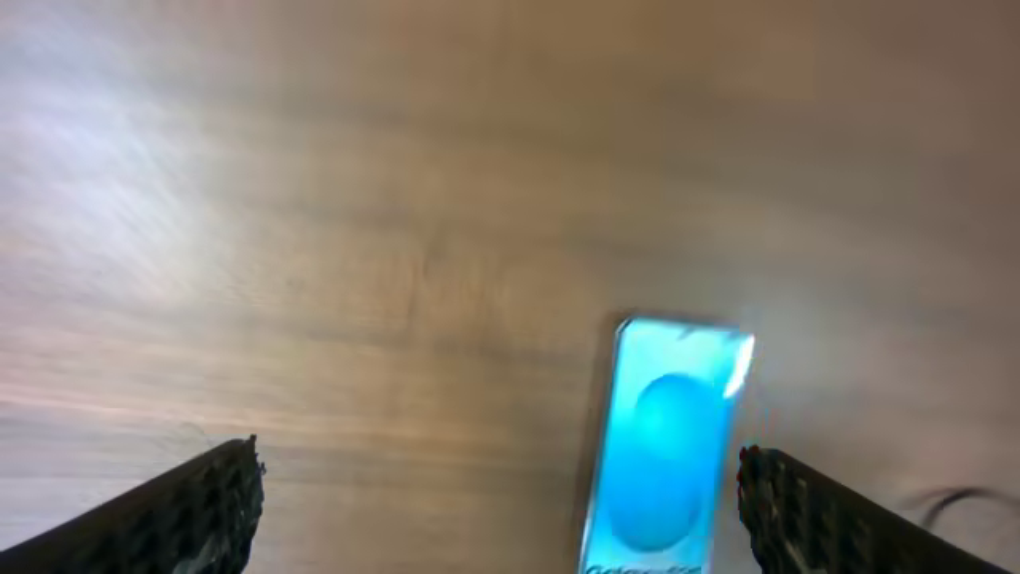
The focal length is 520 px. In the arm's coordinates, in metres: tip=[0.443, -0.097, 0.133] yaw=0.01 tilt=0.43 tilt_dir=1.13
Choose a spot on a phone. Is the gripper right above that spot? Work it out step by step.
Phone: at (666, 450)
Going straight down, the gripper lands at: (444, 336)
Error right in the image: about 0.113 m
Error up in the image: about -0.060 m
Image right, in the arm's axes = (cos(yaw), sin(yaw)) = (cos(0.01), sin(0.01)) = (1.000, 0.010)
Image up, in the arm's axes = (-sin(yaw), cos(yaw)) = (-0.010, 1.000)
Move = error right * image right + error up * image up = 0.113 * (1.000, 0.010) + (-0.060) * (-0.010, 1.000) = (0.114, -0.059) m
Goal = tip + move = (0.443, -0.097) + (0.114, -0.059) = (0.557, -0.156) m
Length of the move = sqrt(0.114^2 + (-0.059)^2) = 0.128 m
Lined up (within 0.02 m)? 0.128 >= 0.02, so no
